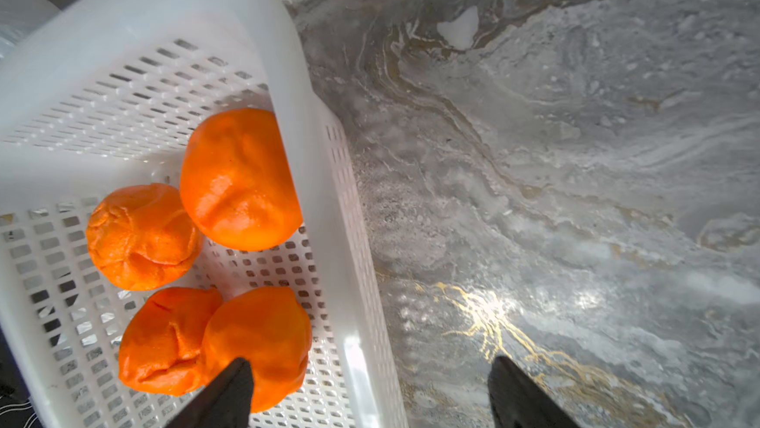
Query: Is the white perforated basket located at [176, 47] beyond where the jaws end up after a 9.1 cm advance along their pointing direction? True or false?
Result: false
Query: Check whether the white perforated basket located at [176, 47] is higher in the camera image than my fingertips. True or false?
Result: true
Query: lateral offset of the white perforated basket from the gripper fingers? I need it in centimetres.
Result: 7.5 cm to the left
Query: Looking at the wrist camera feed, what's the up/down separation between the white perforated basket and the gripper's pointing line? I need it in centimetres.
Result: 9.0 cm up
